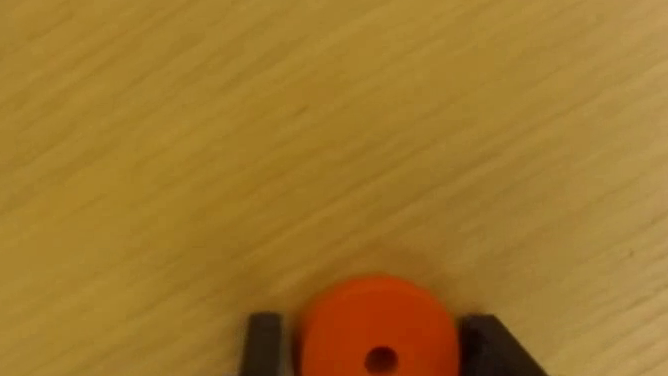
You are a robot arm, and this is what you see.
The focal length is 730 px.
- the orange disc near (375, 337) depth from viewpoint (inches): 6.0
- the spot at (539, 51) depth from viewpoint (inches): 6.2
- the spot at (509, 213) depth from viewpoint (inches): 6.4
- the spot at (260, 355) depth from viewpoint (inches): 5.5
- the spot at (631, 160) depth from viewpoint (inches): 6.5
